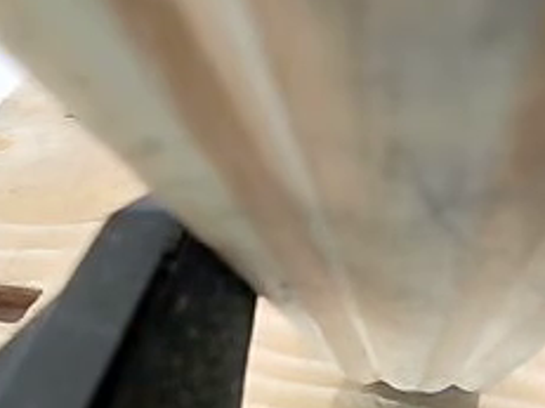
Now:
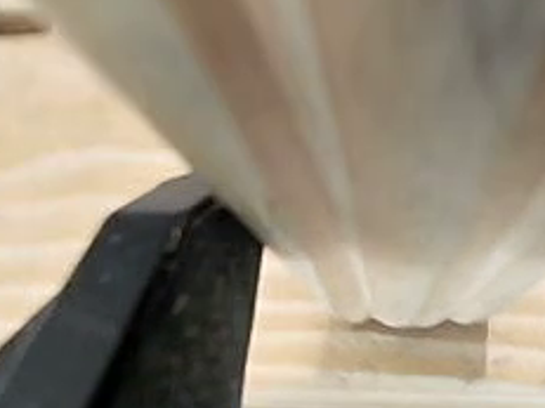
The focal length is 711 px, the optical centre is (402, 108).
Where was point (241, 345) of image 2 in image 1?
on the gripper
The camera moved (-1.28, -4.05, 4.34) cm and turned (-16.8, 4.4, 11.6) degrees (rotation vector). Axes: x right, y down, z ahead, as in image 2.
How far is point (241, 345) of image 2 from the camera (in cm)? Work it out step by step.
In image 1: it moves with the camera, so can't triangulate
Depth ≈ 8.5 cm
